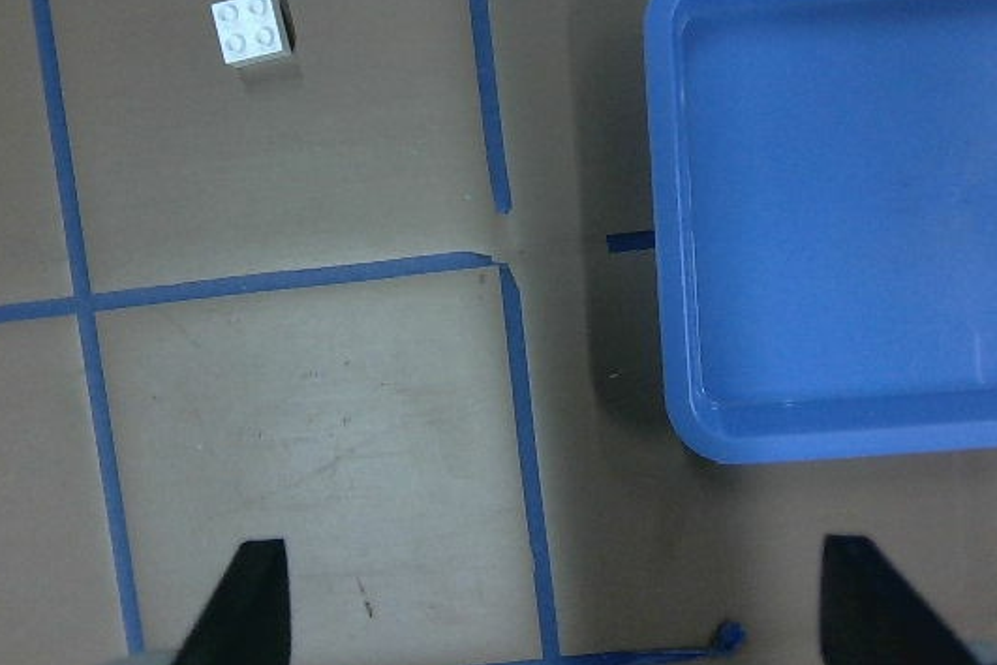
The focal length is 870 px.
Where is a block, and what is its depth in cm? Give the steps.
Pixel: (250, 25)
Endpoints: (218, 37), (282, 22)
Size in pixels = √((282 - 218)² + (37 - 22)²) = 66 px
True size ≈ 3.6 cm
Distance from the camera = focal length × true size / size in pixels = 870 × 3.6 / 66 = 47.5 cm
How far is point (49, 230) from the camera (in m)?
0.479
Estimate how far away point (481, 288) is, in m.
0.476
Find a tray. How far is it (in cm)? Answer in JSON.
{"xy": [868, 104], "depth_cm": 46.2}
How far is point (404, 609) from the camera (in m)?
0.492
